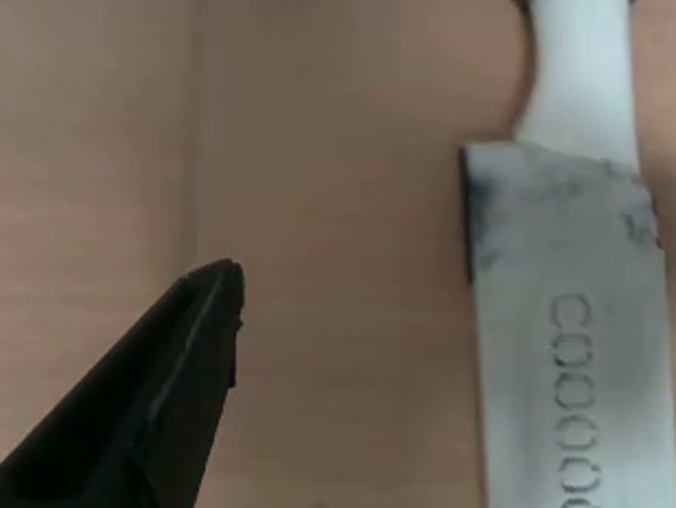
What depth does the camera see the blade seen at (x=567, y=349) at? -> 16.2 cm.
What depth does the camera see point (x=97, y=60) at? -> 20.7 cm.
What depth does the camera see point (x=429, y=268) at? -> 18.2 cm.
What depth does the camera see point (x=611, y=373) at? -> 16.0 cm.
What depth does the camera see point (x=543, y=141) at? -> 17.1 cm.
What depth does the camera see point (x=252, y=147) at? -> 19.6 cm.
